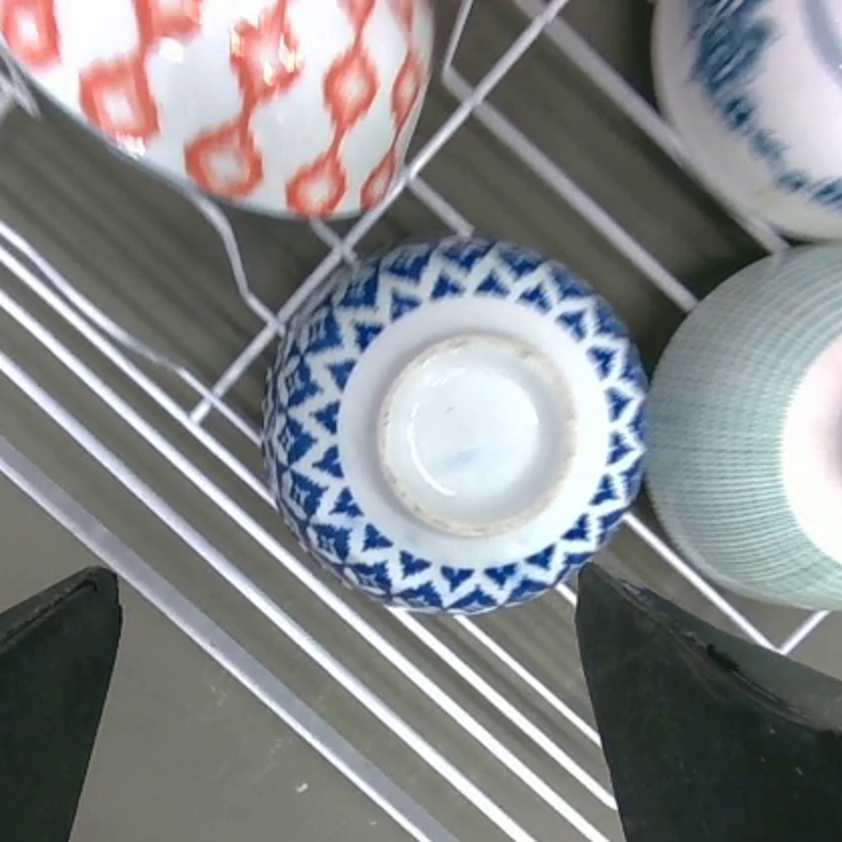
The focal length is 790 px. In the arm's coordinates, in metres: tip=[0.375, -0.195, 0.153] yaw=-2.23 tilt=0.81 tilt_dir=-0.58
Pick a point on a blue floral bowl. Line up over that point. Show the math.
Blue floral bowl: at (456, 434)
Where the gripper would land: (364, 545)
Offset right in the picture ≈ 0.023 m
Offset up in the picture ≈ 0.028 m
Picture right, in the arm's axes = (cos(yaw), sin(yaw)) = (cos(-2.23), sin(-2.23)) = (-0.612, -0.790)
Picture up, in the arm's axes = (-sin(yaw), cos(yaw)) = (0.790, -0.612)
Move = offset right * picture right + offset up * picture up = 0.023 * (-0.612, -0.790) + 0.028 * (0.790, -0.612) = (0.008, -0.035) m
Target = tip + move = (0.375, -0.195) + (0.008, -0.035) = (0.383, -0.230) m
Length of the move = sqrt(0.008^2 + (-0.035)^2) = 0.036 m
Lined up to begin with (within 0.02 m)? 0.036 >= 0.02, so no
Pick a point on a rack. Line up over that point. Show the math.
Rack: at (492, 720)
Where the gripper would land: (364, 545)
Offset right in the picture ≈ 0.041 m
Offset up in the picture ≈ -0.074 m
Picture right, in the arm's axes = (cos(yaw), sin(yaw)) = (cos(-2.23), sin(-2.23)) = (-0.612, -0.790)
Picture up, in the arm's axes = (-sin(yaw), cos(yaw)) = (0.790, -0.612)
Move = offset right * picture right + offset up * picture up = 0.041 * (-0.612, -0.790) + (-0.074) * (0.790, -0.612) = (-0.084, 0.013) m
Target = tip + move = (0.375, -0.195) + (-0.084, 0.013) = (0.291, -0.182) m
Length of the move = sqrt((-0.084)^2 + 0.013^2) = 0.085 m
Lined up to begin with (within 0.02 m)? 0.085 >= 0.02, so no
